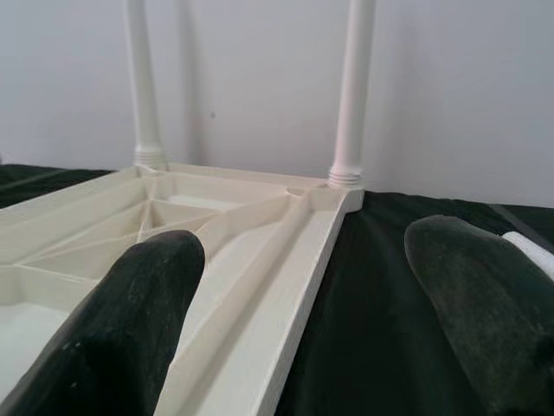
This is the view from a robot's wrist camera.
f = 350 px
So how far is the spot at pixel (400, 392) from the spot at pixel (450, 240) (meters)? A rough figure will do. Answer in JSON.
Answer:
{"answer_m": 0.16}
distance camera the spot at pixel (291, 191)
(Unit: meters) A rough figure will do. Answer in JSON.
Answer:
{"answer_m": 0.51}
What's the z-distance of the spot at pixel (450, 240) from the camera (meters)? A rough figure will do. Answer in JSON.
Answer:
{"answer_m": 0.08}
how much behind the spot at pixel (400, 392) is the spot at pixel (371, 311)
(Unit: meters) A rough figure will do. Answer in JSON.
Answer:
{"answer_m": 0.07}
